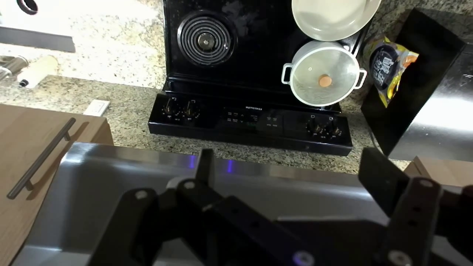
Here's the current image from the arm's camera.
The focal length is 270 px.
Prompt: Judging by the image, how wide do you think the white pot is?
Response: 23.6 cm.

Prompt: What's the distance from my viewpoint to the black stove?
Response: 108.4 cm.

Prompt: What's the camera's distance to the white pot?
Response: 93.1 cm.

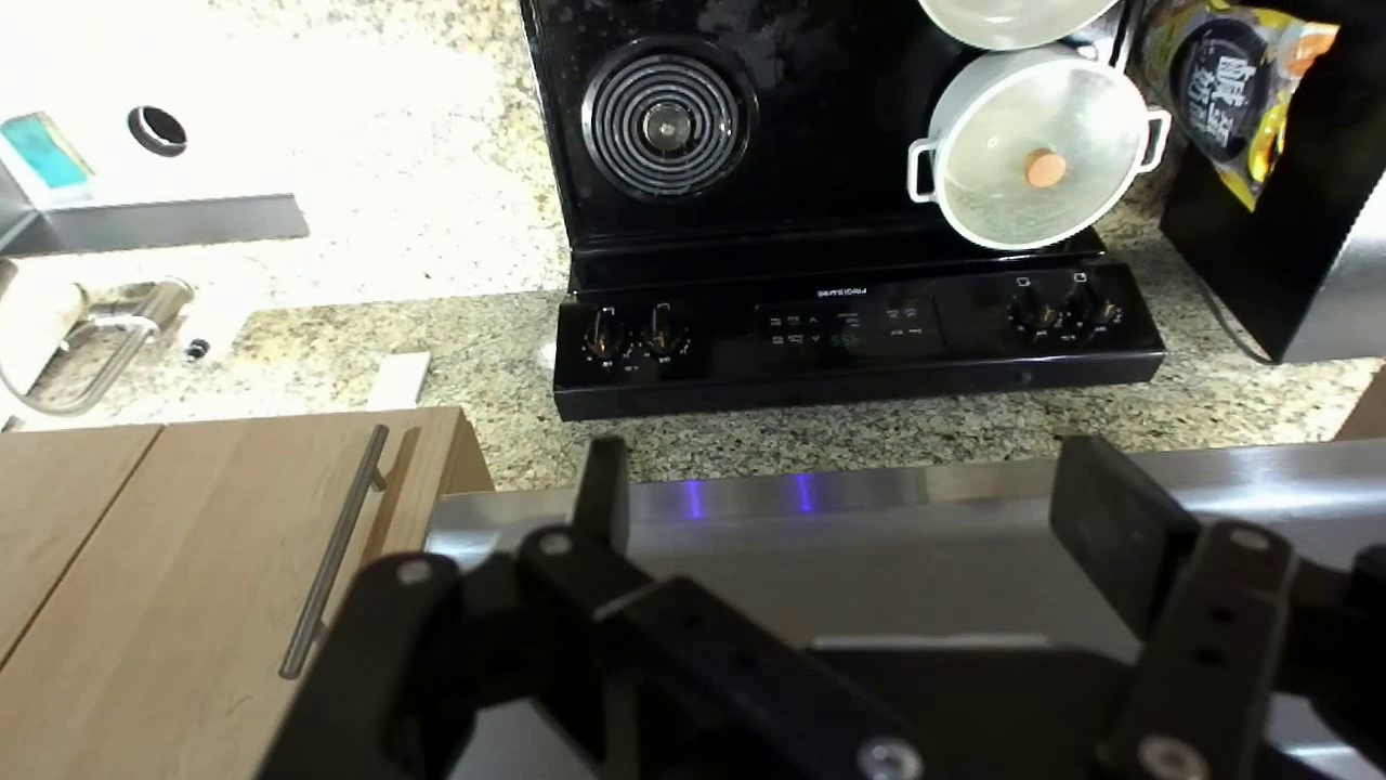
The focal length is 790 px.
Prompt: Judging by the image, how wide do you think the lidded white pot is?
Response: 25.0 cm.

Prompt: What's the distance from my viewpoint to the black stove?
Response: 105.4 cm.

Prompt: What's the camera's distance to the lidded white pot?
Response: 99.1 cm.

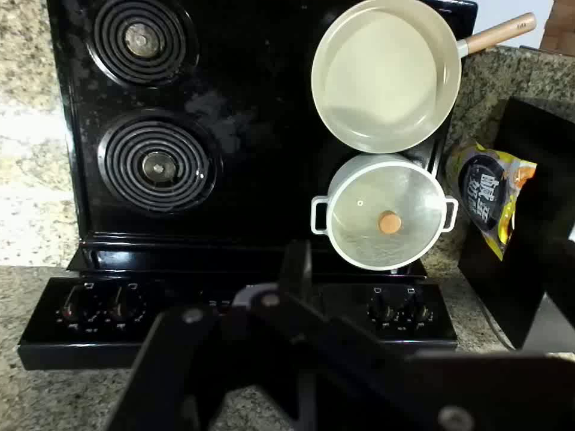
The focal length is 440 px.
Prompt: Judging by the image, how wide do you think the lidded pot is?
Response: 23.8 cm.

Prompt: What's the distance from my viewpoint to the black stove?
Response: 93.1 cm.

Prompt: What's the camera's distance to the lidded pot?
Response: 90.7 cm.

